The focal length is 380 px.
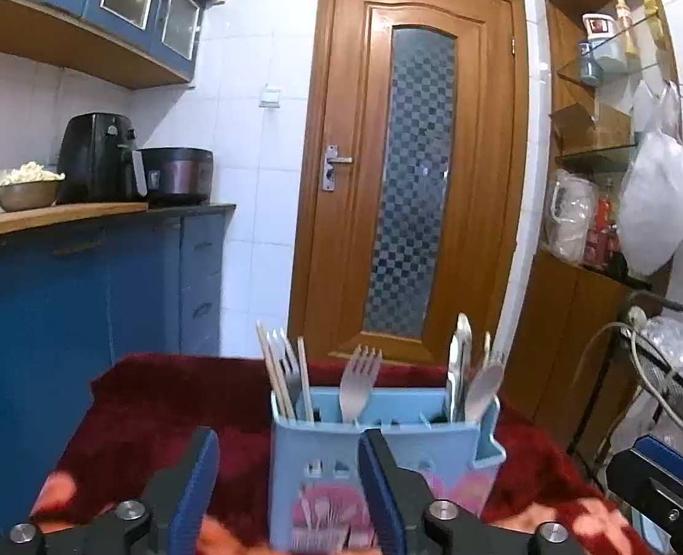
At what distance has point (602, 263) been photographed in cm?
93.6

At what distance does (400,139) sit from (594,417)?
113.5cm

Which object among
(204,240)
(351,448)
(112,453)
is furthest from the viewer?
(204,240)

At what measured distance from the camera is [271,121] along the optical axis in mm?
1388

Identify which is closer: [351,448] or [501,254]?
[351,448]

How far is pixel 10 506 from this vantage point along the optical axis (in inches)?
14.94

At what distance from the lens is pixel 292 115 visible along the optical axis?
4.533ft

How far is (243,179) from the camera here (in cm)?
143.7

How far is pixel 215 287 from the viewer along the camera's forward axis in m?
1.439

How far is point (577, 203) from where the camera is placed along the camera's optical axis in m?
1.092

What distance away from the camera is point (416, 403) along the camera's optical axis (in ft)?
0.980

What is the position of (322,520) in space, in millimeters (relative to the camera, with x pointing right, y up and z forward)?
(-9, -169, 227)

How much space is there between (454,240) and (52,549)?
1.496 meters

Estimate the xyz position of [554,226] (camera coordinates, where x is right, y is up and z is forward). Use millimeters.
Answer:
(749, 204, 1181)

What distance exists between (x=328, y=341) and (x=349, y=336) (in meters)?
0.091

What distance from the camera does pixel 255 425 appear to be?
0.378m

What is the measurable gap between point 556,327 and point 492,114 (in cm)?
83.4

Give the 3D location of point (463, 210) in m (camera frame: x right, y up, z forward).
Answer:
(0.475, 0.269, 1.415)

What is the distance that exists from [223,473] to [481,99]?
1514mm

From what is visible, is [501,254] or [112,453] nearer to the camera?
[112,453]

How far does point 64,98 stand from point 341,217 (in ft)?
3.732

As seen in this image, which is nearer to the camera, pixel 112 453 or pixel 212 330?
pixel 112 453

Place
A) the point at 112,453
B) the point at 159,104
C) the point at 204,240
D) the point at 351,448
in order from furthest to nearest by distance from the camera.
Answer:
1. the point at 159,104
2. the point at 204,240
3. the point at 112,453
4. the point at 351,448
